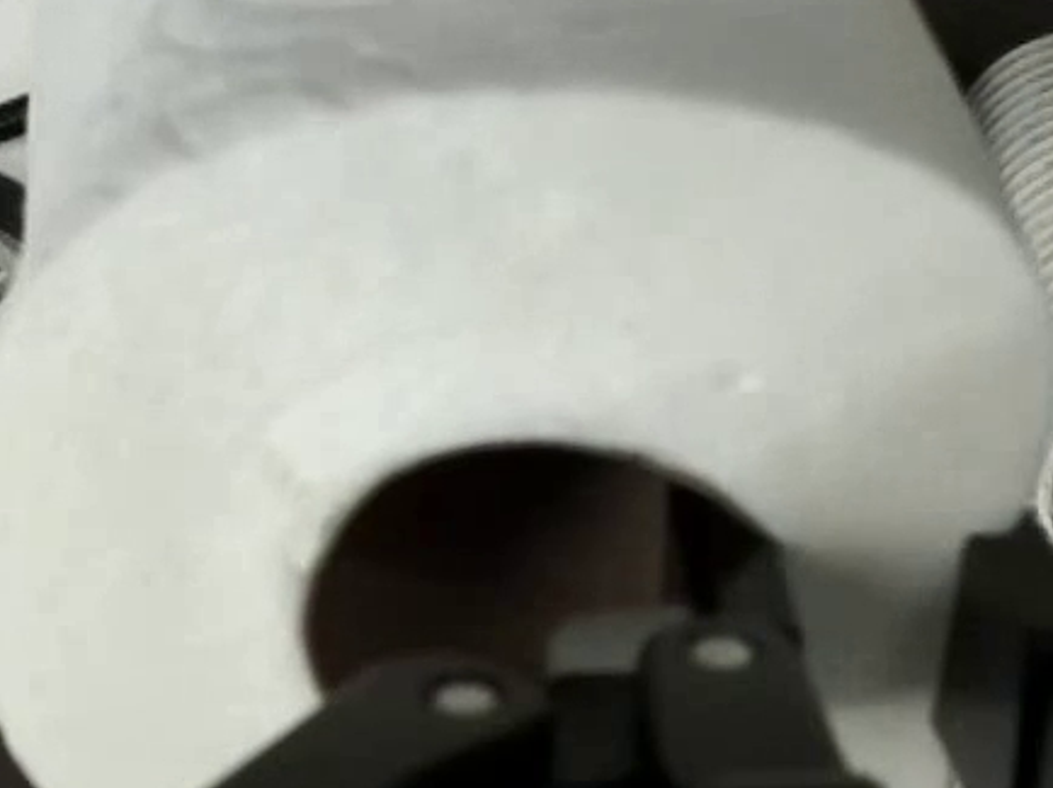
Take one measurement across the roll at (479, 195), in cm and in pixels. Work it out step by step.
True size: about 7.8 cm
Endpoints: (30, 191), (1000, 200)
Size in the image = sqrt((1000 - 30)^2 + (200 - 191)^2) = 970 px
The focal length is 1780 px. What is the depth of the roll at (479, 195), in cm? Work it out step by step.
Distance from the camera = focal length * true size / size in the image = 1780 * 7.8 / 970 = 14.3 cm
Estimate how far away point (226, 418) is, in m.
0.144
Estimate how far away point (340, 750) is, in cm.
11.5
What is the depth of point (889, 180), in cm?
13.6
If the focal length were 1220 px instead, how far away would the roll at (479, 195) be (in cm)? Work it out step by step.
Distance from the camera = focal length * true size / size in the image = 1220 * 7.8 / 970 = 9.8 cm
